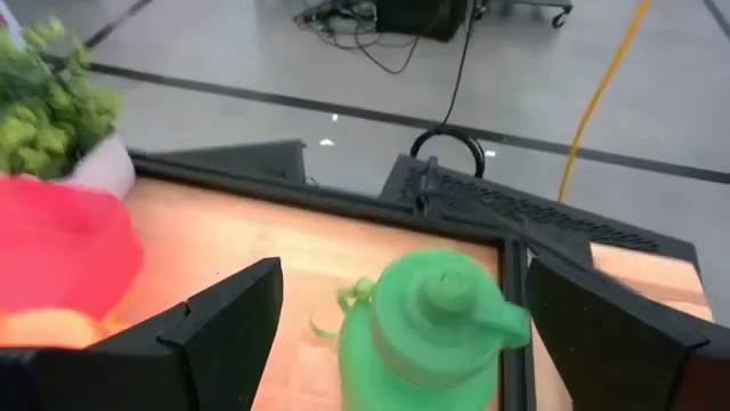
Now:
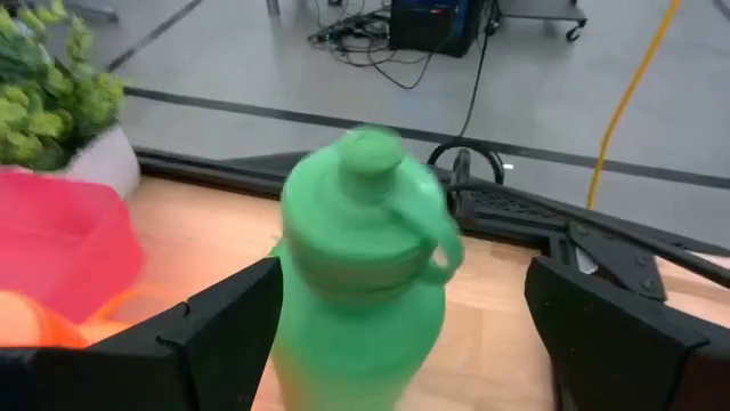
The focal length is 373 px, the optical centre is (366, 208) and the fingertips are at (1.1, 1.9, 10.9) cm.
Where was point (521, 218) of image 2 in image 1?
[481, 221]
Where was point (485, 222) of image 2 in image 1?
[449, 224]
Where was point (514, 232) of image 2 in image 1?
[475, 233]
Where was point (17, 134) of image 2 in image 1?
[27, 148]
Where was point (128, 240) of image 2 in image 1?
[129, 243]
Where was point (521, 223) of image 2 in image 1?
[481, 225]
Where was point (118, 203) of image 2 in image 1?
[120, 210]
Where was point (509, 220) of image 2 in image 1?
[470, 223]
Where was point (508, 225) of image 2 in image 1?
[469, 227]
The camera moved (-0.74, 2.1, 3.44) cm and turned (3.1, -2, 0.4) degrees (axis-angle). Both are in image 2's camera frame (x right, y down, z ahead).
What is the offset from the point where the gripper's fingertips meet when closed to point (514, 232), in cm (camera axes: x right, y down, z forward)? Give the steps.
In image 1: (475, 233)
Lens distortion: small
Without the rotation = (475, 233) rotated by (-3.1, 2, -0.4) degrees = (490, 253)
Disparity in x = 490 - 514 = -24 px
Pixels from centre = 490 - 366 = 124 px
Depth = (focal length * move right - pixels from centre * move ahead) / disparity = (373 * (-0.74) - 124 * 3.44) / (-24) = (-276.02 - 426.56) / (-24) = -702.58 / (-24) = 29.3 cm
Right of the camera ~ 11.8 cm
Down from the camera ~ 1.9 cm
From the fingertips = (right, down, depth) - fingertips = (11.8, 1.9, 29.3) - (1.1, 1.9, 10.9) = (10.7, 0.0, 18.4) cm
Between the fingers? no
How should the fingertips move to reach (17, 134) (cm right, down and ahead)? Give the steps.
In image 1: (27, 148)
Lens distortion: small
Without the rotation = (27, 148) rotated by (-3.1, 2, -0.4) degrees = (52, 172)
Disparity in y = 172 - 134 = 38 px
Pixels from centre = 172 - 208 = -36 px
Depth = (focal length * move down - pixels from centre * move ahead) / disparity = (373 * 2.1 - (-36) * 3.44) / 38 = (783.3 - (-123.84)) / 38 = 907.14 / 38 = 23.9 cm
Right of the camera ~ -22.6 cm
Down from the camera ~ -4.8 cm
From the fingertips = (right, down, depth) - fingertips = (-22.6, -4.8, 23.9) - (1.1, 1.9, 10.9) = (-23.7, -6.7, 13.0) cm
Between the fingers? no
